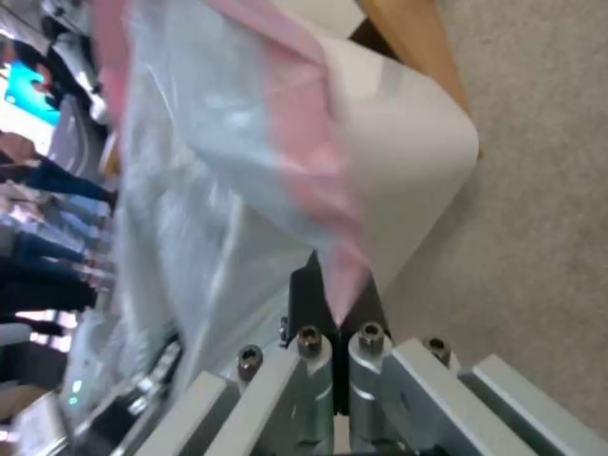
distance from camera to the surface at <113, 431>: 34.6 centimeters
